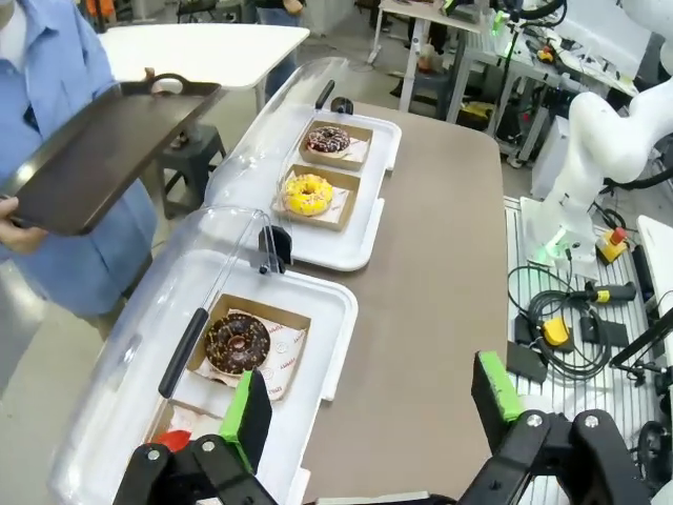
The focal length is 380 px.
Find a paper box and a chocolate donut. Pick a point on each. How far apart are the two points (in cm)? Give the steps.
Paper box: at (286, 326), depth ≈ 55.4 cm
Chocolate donut: at (237, 341), depth ≈ 51.3 cm
Difference in the image plane ≈ 6.7 cm
Depth difference = 55.4 - 51.3 = 4.1 cm
Total distance = √(difference in the image plane² + depth difference²) = √(6.7² + 4.1²) = 7.9 cm
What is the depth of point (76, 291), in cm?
70.8
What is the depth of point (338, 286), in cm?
58.2
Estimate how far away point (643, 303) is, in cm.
78.0
